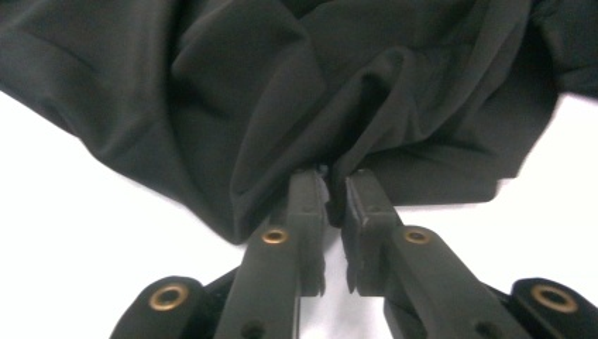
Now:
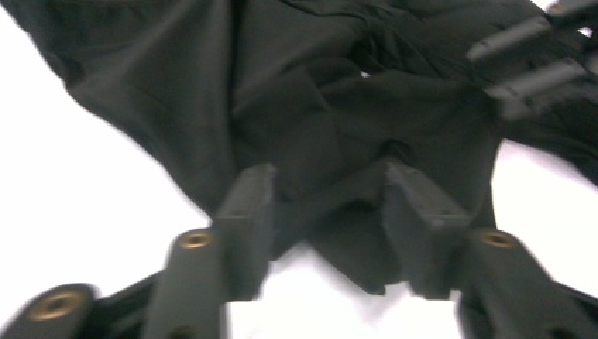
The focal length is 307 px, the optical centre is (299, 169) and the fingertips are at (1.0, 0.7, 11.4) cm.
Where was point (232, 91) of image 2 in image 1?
[175, 38]
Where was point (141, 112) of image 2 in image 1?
[46, 73]
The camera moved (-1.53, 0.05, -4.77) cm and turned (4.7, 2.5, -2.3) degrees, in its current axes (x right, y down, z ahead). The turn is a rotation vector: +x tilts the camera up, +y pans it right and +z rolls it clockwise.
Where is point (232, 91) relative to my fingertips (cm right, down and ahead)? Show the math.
Match in image 1: (175, 38)
Lens distortion: small
With the camera's turn undone = (175, 38) rotated by (-4.7, -2.5, 2.3) degrees = (168, 60)
Disparity in x = 168 - 232 = -64 px
Pixels from centre = 168 - 299 = -131 px
Depth = (focal length × move right - pixels from centre × move ahead) / disparity = (307 × (-1.53) - (-131) × (-4.77)) / (-64) = (-469.71 - 624.87) / (-64) = -1094.58 / (-64) = 17.1 cm
Right of the camera = (x - centre x) × depth / focal length = (232 - 299) × 17.1 / 307 = -3.7 cm
Down from the camera = (y - centre y) × depth / focal length = (91 - 169) × 17.1 / 307 = -4.3 cm
Offset = (right, down, depth) - fingertips = (-3.7, -4.3, 17.1) - (1.0, 0.7, 11.4) = (-4.7, -5.0, 5.7) cm
Would closing now pinch that exact spot? no
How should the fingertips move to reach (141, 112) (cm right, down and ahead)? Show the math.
Match in image 1: (46, 73)
Lens distortion: small
With the camera's turn undone = (46, 73) rotated by (-4.7, -2.5, 2.3) degrees = (33, 87)
Disparity in x = 33 - 141 = -108 px
Pixels from centre = 33 - 299 = -266 px
Depth = (focal length × move right - pixels from centre × move ahead) / disparity = (307 × (-1.53) - (-266) × (-4.77)) / (-108) = (-469.71 - 1268.82) / (-108) = -1738.53 / (-108) = 16.1 cm
Right of the camera = (x - centre x) × depth / focal length = (141 - 299) × 16.1 / 307 = -8.3 cm
Down from the camera = (y - centre y) × depth / focal length = (112 - 169) × 16.1 / 307 = -3.0 cm
Offset = (right, down, depth) - fingertips = (-8.3, -3.0, 16.1) - (1.0, 0.7, 11.4) = (-9.3, -3.7, 4.7) cm
Would closing now pinch that exact spot? no
